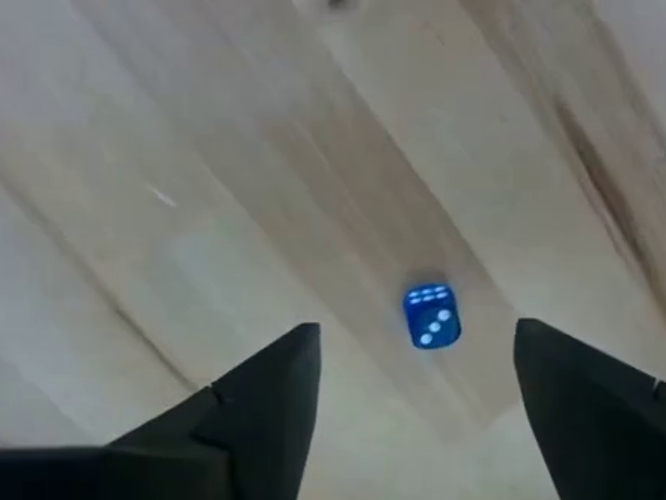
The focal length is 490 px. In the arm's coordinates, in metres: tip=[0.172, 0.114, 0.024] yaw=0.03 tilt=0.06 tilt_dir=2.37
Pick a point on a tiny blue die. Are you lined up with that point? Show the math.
Tiny blue die: pixel (428, 317)
Going straight down, the gripper lands at: (425, 311)
Offset right in the image ≈ 0.001 m
Offset up in the image ≈ -0.001 m
Image right, in the arm's axes = (cos(yaw), sin(yaw)) = (cos(0.03), sin(0.03)) = (1.000, 0.030)
Image up, in the arm's axes = (-sin(yaw), cos(yaw)) = (-0.030, 1.000)
Move = offset right × image right + offset up × image up = 0.001 × (1.000, 0.030) + (-0.001) × (-0.030, 1.000) = (0.001, -0.001) m
New position = tip + move = (0.172, 0.114) + (0.001, -0.001) = (0.173, 0.113) m
Length of the move = √(0.001² + (-0.001)²) = 0.001 m
Lined up (within 0.02 m)? 0.001 < 0.02, so yes
